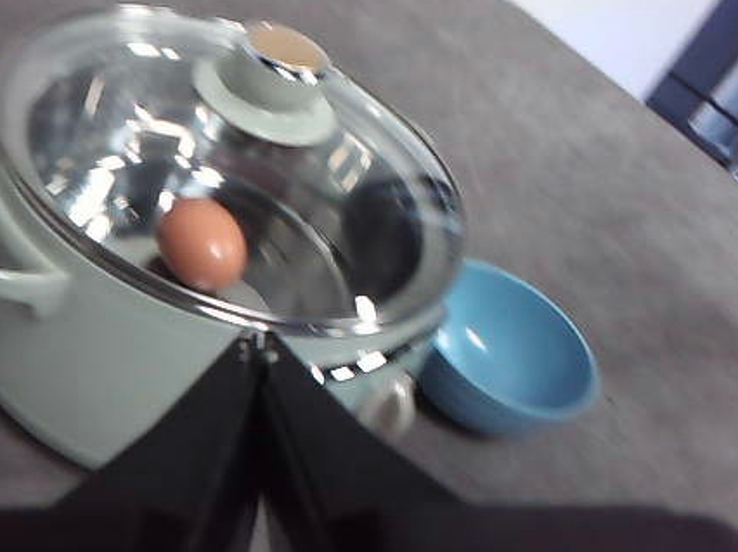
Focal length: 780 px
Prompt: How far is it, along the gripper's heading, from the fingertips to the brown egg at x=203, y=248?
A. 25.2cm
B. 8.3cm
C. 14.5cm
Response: A

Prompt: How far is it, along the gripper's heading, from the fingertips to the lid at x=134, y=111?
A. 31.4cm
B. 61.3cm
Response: A

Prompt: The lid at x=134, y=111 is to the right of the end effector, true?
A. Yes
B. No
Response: B

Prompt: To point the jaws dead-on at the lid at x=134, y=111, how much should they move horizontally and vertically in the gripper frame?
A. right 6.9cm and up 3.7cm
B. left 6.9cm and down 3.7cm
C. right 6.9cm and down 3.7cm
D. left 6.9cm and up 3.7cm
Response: B

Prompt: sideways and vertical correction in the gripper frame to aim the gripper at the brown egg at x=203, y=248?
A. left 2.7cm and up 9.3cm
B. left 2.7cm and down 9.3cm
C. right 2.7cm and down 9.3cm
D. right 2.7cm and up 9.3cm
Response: B

